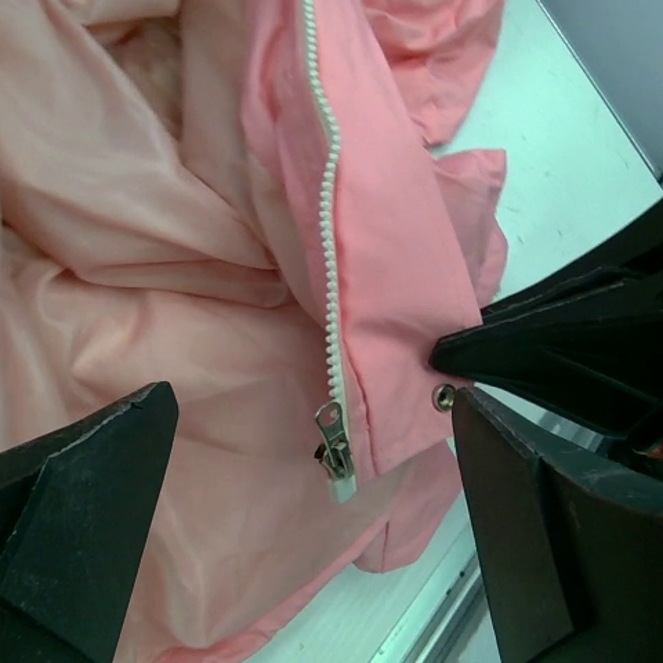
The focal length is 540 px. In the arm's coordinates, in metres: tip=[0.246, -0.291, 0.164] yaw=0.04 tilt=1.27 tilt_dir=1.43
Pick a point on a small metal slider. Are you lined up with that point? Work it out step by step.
Small metal slider: pixel (334, 442)
Going straight down, the gripper lands at: (215, 439)
Offset right in the image ≈ 0.027 m
Offset up in the image ≈ -0.007 m
Image right, in the arm's axes = (cos(yaw), sin(yaw)) = (cos(0.04), sin(0.04)) = (0.999, 0.040)
Image up, in the arm's axes = (-sin(yaw), cos(yaw)) = (-0.040, 0.999)
Move = offset right × image right + offset up × image up = 0.027 × (0.999, 0.040) + (-0.007) × (-0.040, 0.999) = (0.027, -0.006) m
New position = tip + move = (0.246, -0.291) + (0.027, -0.006) = (0.273, -0.297) m
Length of the move = √(0.027² + (-0.006)²) = 0.028 m
Lined up (within 0.02 m)? 0.028 ≥ 0.02, so no
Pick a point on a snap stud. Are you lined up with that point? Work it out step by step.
Snap stud: pixel (442, 398)
Going straight down, the gripper lands at: (215, 439)
Offset right in the image ≈ 0.073 m
Offset up in the image ≈ 0.013 m
Image right, in the arm's axes = (cos(yaw), sin(yaw)) = (cos(0.04), sin(0.04)) = (0.999, 0.040)
Image up, in the arm's axes = (-sin(yaw), cos(yaw)) = (-0.040, 0.999)
Move = offset right × image right + offset up × image up = 0.073 × (0.999, 0.040) + 0.013 × (-0.040, 0.999) = (0.072, 0.016) m
New position = tip + move = (0.246, -0.291) + (0.072, 0.016) = (0.318, -0.275) m
Length of the move = √(0.072² + 0.016²) = 0.074 m
Lined up (within 0.02 m)? 0.074 ≥ 0.02, so no
